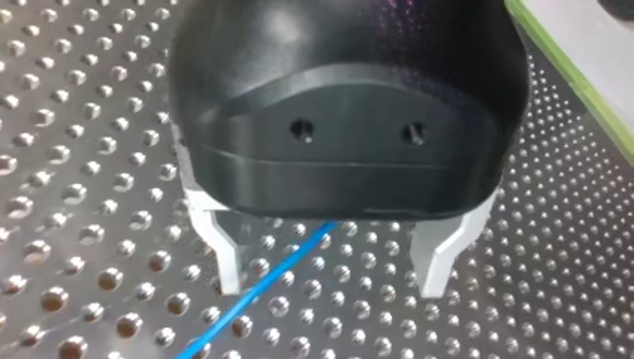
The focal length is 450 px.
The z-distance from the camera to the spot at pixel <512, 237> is 34 centimeters.
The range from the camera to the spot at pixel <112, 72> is 22 centimeters.
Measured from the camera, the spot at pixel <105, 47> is 23 centimeters away.
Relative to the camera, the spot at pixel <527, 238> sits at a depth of 35 centimeters.
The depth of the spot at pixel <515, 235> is 35 centimeters.
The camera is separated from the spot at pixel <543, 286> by 34 centimeters.
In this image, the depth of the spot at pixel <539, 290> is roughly 33 centimeters.
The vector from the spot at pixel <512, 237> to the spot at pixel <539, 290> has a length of 4 centimeters.
